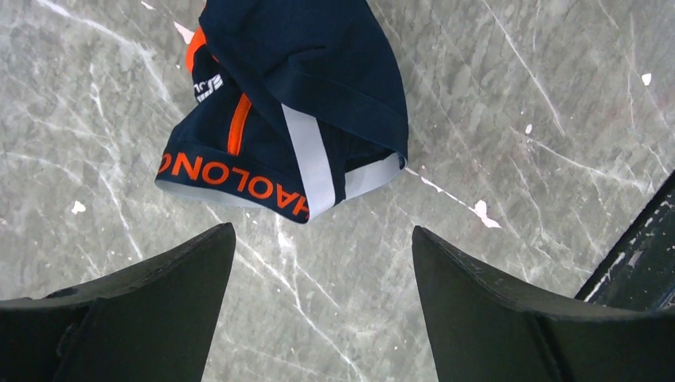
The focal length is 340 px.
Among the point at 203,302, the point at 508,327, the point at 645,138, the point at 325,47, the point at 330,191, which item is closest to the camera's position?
the point at 508,327

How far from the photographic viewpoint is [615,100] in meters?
0.293

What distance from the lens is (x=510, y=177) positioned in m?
0.303

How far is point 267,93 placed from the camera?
0.822 ft

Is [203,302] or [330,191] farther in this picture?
[330,191]

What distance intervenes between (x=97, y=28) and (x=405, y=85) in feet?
0.836

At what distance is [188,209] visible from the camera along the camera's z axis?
0.990ft

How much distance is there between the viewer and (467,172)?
0.987ft

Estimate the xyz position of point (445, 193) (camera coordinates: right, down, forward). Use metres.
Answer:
(0.096, 0.001, 0.304)

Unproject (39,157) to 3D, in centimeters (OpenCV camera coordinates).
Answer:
(-25.5, -3.1, 29.1)

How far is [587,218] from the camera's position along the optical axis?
0.310 metres

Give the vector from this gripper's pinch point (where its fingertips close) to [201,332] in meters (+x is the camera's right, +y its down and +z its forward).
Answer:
(-0.039, 0.029, -0.035)

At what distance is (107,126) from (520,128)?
35.3 cm

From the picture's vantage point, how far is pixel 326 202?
26.1 centimetres

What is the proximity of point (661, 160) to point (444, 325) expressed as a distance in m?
0.331

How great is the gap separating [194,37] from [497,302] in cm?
28.5

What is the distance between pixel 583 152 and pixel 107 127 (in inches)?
16.26

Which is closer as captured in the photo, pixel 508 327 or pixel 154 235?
pixel 508 327

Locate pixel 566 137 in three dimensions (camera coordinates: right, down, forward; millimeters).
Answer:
(201, -49, 297)

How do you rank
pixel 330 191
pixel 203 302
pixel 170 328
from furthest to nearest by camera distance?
pixel 330 191
pixel 203 302
pixel 170 328

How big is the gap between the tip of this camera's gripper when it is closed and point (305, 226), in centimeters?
15.9

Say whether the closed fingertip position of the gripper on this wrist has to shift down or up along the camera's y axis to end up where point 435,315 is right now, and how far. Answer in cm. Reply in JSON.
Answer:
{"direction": "down", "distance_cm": 2.4}

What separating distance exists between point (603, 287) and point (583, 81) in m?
0.192

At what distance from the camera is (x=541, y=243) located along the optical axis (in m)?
0.314

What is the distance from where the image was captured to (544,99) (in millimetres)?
291

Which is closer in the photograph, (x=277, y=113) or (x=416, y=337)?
(x=277, y=113)

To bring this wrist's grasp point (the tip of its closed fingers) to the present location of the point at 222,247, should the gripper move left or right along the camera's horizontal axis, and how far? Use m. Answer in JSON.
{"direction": "left", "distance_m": 0.038}
